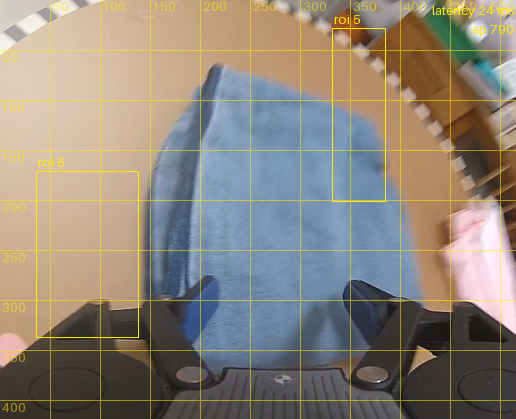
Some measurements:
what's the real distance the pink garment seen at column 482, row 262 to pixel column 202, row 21 0.489 m
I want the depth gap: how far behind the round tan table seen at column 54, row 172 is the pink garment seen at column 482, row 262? 0.161 m
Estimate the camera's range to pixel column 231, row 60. 0.308 m
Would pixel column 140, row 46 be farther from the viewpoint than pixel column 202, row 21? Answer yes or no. no
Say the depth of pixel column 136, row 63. 0.244 m
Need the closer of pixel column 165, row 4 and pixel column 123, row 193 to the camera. pixel column 123, row 193
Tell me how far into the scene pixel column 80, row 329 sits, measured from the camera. 0.078 m
